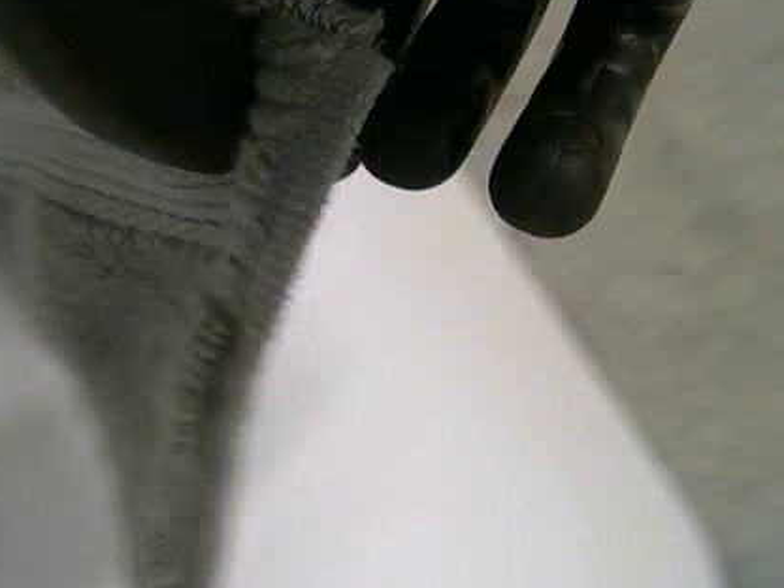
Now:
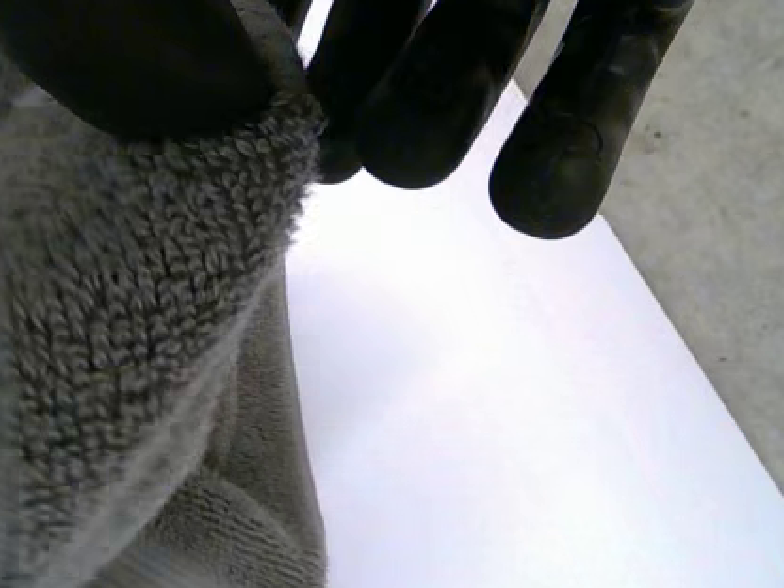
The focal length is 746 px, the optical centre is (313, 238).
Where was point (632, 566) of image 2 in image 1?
[512, 489]
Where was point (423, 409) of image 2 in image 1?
[312, 345]
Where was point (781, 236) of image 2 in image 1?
[623, 187]
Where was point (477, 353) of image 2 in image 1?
[360, 294]
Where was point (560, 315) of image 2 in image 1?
[434, 263]
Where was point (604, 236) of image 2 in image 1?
[468, 195]
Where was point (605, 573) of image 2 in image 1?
[489, 496]
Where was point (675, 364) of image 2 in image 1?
[537, 311]
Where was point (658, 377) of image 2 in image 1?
[523, 322]
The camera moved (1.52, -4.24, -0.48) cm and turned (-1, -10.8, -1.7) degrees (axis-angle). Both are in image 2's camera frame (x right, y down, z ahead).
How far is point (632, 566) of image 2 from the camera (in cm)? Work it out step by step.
Same point in image 1: (512, 489)
Lens distortion: small
Without the rotation = (512, 489) rotated by (1, 10.8, 1.7) degrees = (663, 500)
Parallax in y = 500 - 566 = -66 px
Pixels from centre = 500 - 238 = 262 px
Depth = (focal length * move down - pixels from centre * move ahead) / parallax = (746 * (-4.24) - 262 * (-0.48)) / (-66) = (-3163.04 - (-125.76)) / (-66) = -3037.28 / (-66) = 46.0 cm
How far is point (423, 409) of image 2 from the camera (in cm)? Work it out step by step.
Same point in image 1: (312, 345)
Lens distortion: small
Without the rotation = (312, 345) rotated by (1, 10.8, 1.7) degrees = (451, 335)
Parallax in y = 335 - 409 = -74 px
Pixels from centre = 335 - 238 = 97 px
Depth = (focal length * move down - pixels from centre * move ahead) / parallax = (746 * (-4.24) - 97 * (-0.48)) / (-74) = (-3163.04 - (-46.56)) / (-74) = -3116.48 / (-74) = 42.1 cm
